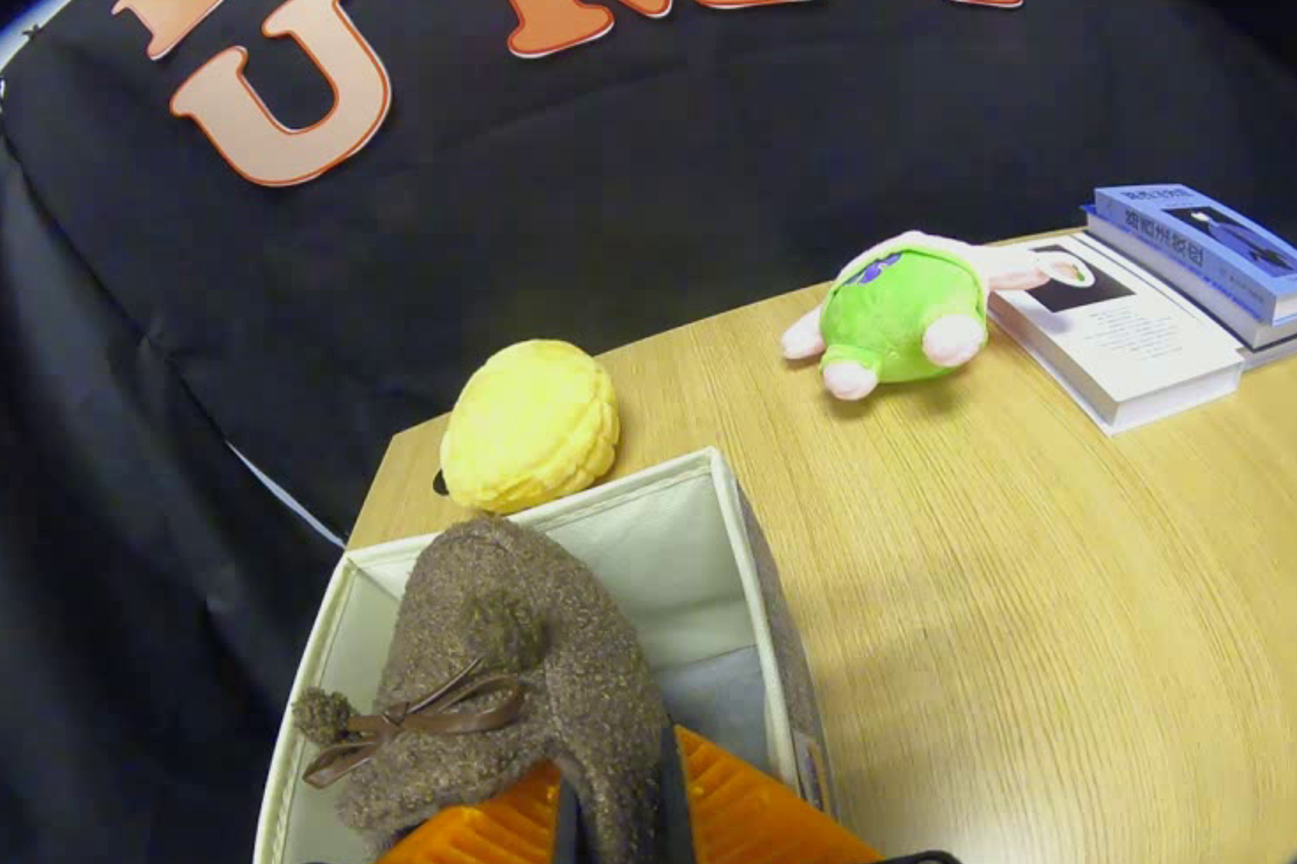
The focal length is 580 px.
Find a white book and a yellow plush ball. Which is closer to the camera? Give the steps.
White book: at (1092, 311), depth ~ 34.3 cm
Yellow plush ball: at (527, 449), depth ~ 43.0 cm
Depths: 34.3 < 43.0
Answer: white book
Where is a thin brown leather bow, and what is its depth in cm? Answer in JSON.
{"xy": [426, 718], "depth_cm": 12.3}
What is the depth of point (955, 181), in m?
0.515
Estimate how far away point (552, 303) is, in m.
0.696
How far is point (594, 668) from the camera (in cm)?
13.7
